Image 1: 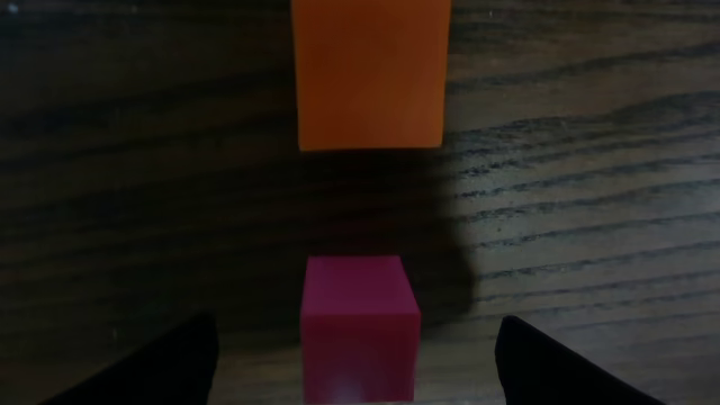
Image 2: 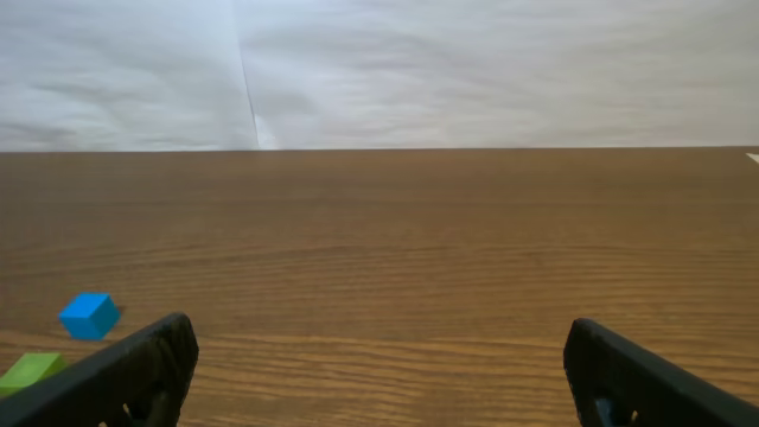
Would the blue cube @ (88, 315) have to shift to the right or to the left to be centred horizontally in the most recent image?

right

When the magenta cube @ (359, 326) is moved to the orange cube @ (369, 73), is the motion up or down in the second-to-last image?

up

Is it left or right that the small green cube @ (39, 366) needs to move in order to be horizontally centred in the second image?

right

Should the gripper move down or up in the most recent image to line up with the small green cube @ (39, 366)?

down

